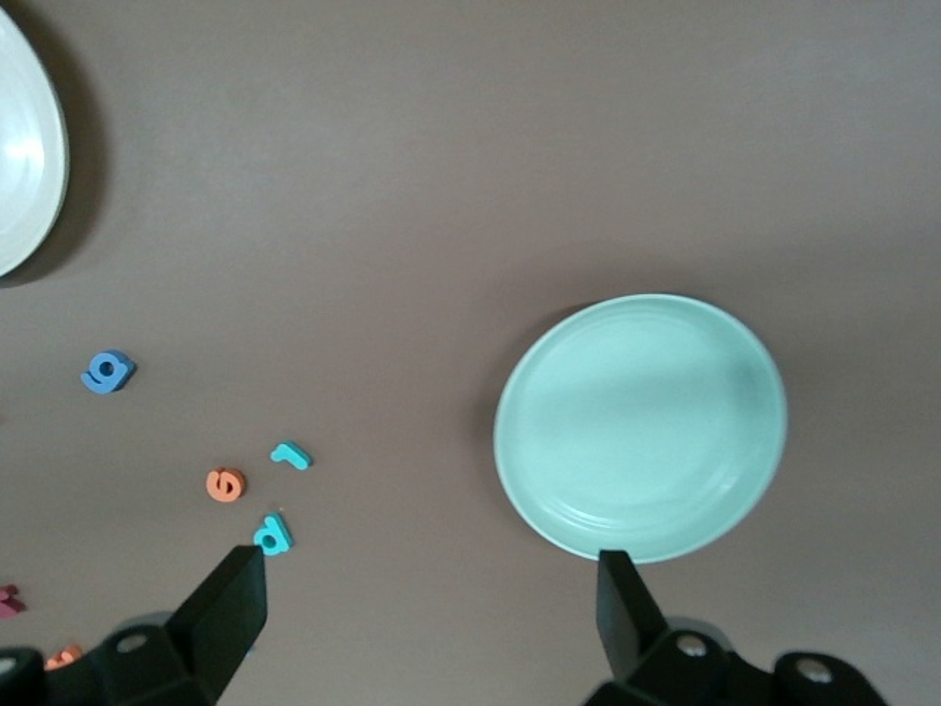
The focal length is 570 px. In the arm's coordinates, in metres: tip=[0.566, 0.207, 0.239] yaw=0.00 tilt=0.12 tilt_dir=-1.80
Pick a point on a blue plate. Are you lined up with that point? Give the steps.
Blue plate: at (641, 430)
Going straight down, the gripper lands at: (464, 359)
Gap right in the picture ~ 0.127 m
Gap up in the picture ~ -0.052 m
Picture right, in the arm's axes = (cos(yaw), sin(yaw)) = (cos(0.00), sin(0.00)) = (1.000, 0.000)
Picture up, in the arm's axes = (-sin(yaw), cos(yaw)) = (0.000, 1.000)
Move = gap right * picture right + gap up * picture up = 0.127 * (1.000, 0.000) + (-0.052) * (0.000, 1.000) = (0.127, -0.052) m
New position = tip + move = (0.566, 0.207) + (0.127, -0.052) = (0.693, 0.155) m
Length of the move = sqrt(0.127**2 + (-0.052)**2) = 0.137 m
Lined up (within 0.02 m)? 0.137 >= 0.02, so no
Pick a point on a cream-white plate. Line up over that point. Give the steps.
Cream-white plate: at (34, 146)
Going straight down, the gripper lands at: (464, 359)
Gap right in the picture ~ -0.271 m
Gap up in the picture ~ 0.146 m
Picture right, in the arm's axes = (cos(yaw), sin(yaw)) = (cos(0.00), sin(0.00)) = (1.000, 0.000)
Picture up, in the arm's axes = (-sin(yaw), cos(yaw)) = (0.000, 1.000)
Move = gap right * picture right + gap up * picture up = -0.271 * (1.000, 0.000) + 0.146 * (0.000, 1.000) = (-0.271, 0.146) m
New position = tip + move = (0.566, 0.207) + (-0.271, 0.146) = (0.295, 0.353) m
Length of the move = sqrt((-0.271)**2 + 0.146**2) = 0.308 m
Lined up before the move (within 0.02 m)? 0.308 >= 0.02, so no
